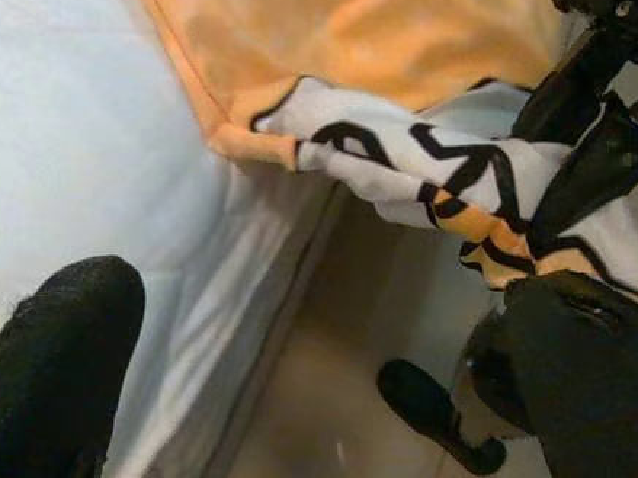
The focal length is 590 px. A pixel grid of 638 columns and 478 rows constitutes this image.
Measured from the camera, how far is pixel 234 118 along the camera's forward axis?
0.239 m

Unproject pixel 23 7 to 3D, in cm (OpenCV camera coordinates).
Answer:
(-11.6, -9.1, 22.4)

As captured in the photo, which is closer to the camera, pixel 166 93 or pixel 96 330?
pixel 96 330

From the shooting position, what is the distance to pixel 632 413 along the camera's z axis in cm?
7.3

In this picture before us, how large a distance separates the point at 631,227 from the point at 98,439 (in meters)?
0.185

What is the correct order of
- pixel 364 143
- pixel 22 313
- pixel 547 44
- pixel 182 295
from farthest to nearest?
pixel 547 44
pixel 182 295
pixel 364 143
pixel 22 313

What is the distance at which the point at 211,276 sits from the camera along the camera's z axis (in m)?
0.267

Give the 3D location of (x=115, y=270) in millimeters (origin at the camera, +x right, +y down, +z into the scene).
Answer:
(-33, 5, 93)

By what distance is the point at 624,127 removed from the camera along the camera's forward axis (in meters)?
0.196

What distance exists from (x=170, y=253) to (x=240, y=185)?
0.048 m

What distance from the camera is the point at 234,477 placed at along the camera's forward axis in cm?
71.6

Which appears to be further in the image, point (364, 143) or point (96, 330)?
point (364, 143)

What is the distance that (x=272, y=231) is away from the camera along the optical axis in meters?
0.298

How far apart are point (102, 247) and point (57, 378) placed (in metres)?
0.154

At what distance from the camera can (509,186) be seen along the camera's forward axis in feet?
0.637

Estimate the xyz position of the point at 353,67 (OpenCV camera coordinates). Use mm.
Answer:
(16, -80, 281)

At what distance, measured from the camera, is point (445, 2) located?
0.930 feet

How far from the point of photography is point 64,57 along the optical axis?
22.2 centimetres

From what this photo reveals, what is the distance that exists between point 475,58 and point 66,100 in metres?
0.191

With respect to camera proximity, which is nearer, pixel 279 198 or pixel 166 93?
pixel 166 93

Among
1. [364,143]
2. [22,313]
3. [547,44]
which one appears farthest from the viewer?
[547,44]

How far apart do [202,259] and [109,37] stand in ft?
0.323

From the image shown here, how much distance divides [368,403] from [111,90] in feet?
2.091
